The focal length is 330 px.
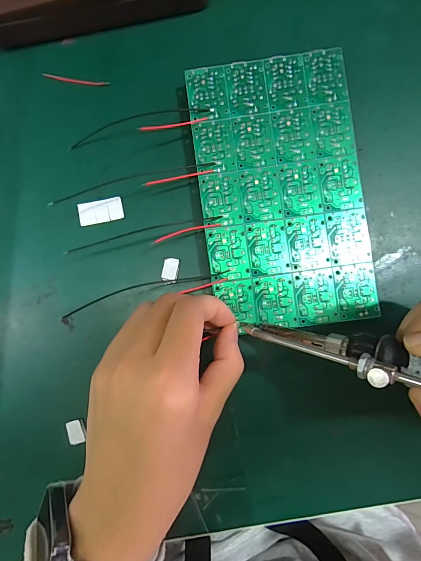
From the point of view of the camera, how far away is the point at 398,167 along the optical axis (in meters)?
0.226

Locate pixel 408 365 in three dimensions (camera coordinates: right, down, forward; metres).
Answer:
(0.084, 0.036, 0.141)

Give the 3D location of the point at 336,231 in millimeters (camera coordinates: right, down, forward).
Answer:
(81, -31, 213)

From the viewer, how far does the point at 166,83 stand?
0.233 m

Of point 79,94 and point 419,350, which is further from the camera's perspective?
point 79,94

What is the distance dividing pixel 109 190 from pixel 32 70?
0.342ft

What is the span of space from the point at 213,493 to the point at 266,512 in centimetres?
3.7

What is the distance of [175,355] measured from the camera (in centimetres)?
15.6

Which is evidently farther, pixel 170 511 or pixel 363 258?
pixel 363 258

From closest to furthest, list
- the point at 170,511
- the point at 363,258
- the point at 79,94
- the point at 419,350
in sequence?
the point at 419,350 < the point at 170,511 < the point at 363,258 < the point at 79,94

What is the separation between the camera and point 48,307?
232mm

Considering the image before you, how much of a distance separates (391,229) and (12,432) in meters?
0.292

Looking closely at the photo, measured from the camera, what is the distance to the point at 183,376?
153mm

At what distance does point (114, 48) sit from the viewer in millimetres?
234

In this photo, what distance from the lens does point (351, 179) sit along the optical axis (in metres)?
0.213

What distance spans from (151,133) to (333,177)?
0.127 metres

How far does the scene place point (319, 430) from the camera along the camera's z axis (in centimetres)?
22.6

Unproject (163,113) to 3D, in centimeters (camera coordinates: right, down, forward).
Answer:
(-3.2, -11.6, 23.1)

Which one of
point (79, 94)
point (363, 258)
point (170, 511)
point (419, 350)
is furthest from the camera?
point (79, 94)

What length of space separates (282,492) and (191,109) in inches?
10.16

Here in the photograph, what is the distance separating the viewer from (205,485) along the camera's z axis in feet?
0.735

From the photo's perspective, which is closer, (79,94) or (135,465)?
(135,465)

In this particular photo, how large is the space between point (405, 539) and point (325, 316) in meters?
0.246
